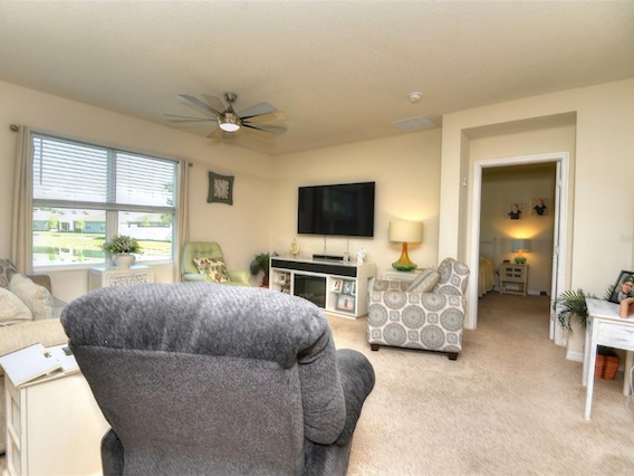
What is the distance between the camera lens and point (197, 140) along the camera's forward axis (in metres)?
4.68

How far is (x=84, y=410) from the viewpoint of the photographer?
1.44m

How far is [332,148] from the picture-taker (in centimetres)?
529

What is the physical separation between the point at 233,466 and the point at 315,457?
8.5 inches

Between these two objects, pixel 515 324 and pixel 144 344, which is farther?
pixel 515 324

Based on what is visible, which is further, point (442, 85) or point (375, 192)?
point (375, 192)

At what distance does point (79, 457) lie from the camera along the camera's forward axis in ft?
4.66

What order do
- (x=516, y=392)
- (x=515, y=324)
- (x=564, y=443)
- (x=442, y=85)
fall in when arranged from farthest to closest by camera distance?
(x=515, y=324) → (x=442, y=85) → (x=516, y=392) → (x=564, y=443)

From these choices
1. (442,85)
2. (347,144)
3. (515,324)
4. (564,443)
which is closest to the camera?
(564,443)

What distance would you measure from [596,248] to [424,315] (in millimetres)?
1657

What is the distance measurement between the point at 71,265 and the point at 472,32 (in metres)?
4.35

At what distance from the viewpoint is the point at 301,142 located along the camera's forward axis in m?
5.06

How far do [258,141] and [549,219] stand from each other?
223 inches

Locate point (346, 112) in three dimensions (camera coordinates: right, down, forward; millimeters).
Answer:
(332, -1434, 3788)

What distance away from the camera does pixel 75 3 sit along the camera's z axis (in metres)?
1.99

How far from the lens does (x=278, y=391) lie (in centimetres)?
72

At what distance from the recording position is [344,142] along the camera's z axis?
5090mm

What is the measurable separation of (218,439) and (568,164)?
415 centimetres

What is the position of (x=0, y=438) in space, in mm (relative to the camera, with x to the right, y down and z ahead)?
(-1536, 972, 1533)

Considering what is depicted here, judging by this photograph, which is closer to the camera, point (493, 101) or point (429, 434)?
point (429, 434)

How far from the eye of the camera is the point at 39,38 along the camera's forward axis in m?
2.35

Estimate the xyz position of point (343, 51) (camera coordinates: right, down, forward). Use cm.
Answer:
(20, -141, 252)

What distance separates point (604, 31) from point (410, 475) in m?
3.01
